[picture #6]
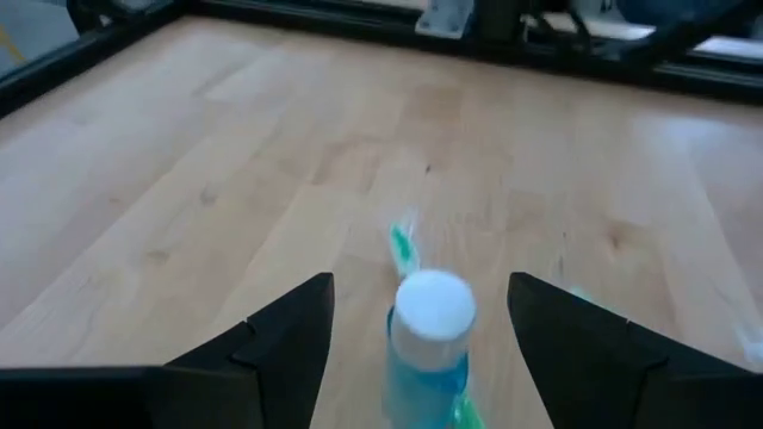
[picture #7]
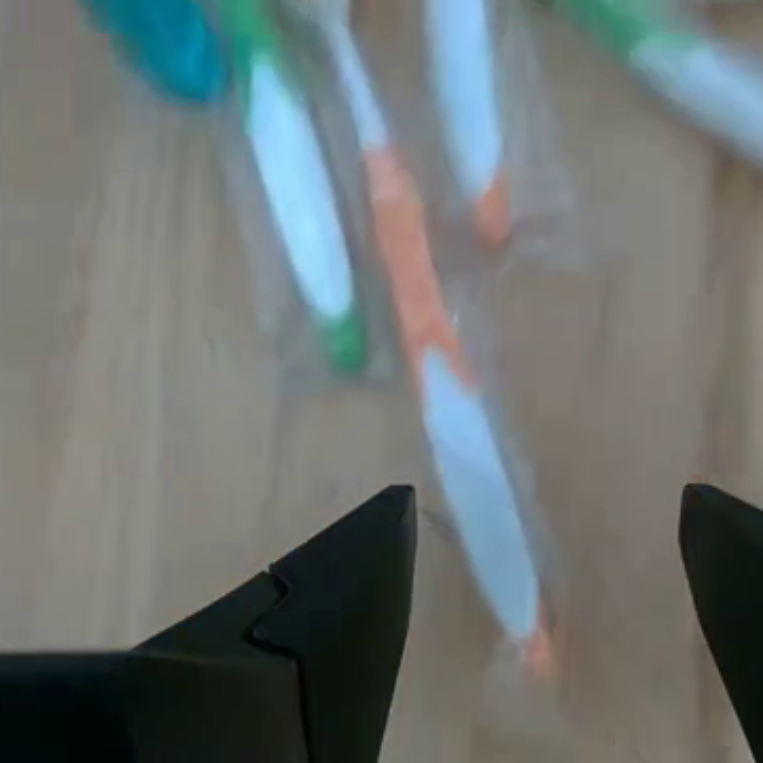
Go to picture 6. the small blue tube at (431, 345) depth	4.0 inches
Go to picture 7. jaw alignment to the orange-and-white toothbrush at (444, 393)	0.7 inches to the left; 0.2 inches up
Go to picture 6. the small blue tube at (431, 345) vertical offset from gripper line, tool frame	0.4 inches down
